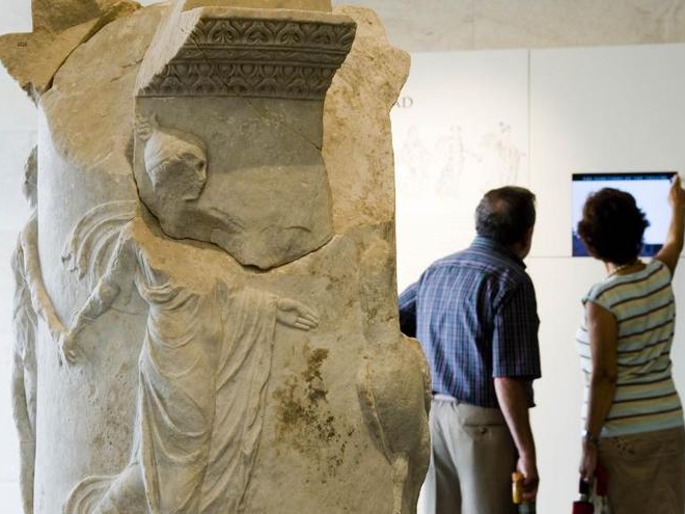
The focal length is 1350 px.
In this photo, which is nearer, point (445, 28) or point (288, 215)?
point (288, 215)

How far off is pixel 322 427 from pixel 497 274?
2.13 m

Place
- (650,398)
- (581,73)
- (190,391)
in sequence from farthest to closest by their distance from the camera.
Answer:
(581,73) > (650,398) > (190,391)

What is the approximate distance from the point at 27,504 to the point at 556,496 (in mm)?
3258

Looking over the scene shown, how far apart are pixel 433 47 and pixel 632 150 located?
1.17m

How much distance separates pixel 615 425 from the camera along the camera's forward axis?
16.3 feet

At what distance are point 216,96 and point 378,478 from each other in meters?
0.95

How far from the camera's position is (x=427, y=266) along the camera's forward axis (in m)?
6.40

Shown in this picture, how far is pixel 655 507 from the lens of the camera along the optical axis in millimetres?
4962

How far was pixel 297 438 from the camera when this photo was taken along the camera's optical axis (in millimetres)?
3007

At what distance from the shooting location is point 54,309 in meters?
3.23

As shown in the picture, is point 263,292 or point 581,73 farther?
point 581,73

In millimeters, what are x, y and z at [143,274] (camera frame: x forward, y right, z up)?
(2976, -434, -39)

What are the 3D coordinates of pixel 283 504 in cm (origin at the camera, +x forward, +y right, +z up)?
(300, -13, -55)

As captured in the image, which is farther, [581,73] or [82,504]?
[581,73]

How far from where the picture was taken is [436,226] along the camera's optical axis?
640cm

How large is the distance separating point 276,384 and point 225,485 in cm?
24

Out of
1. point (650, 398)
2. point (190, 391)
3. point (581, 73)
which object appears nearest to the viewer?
point (190, 391)

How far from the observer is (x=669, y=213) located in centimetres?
612

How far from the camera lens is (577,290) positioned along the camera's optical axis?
20.6 ft

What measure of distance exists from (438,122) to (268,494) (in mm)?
3649

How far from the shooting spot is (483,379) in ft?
16.8

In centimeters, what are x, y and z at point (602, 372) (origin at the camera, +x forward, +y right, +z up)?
(490, 95, -42)
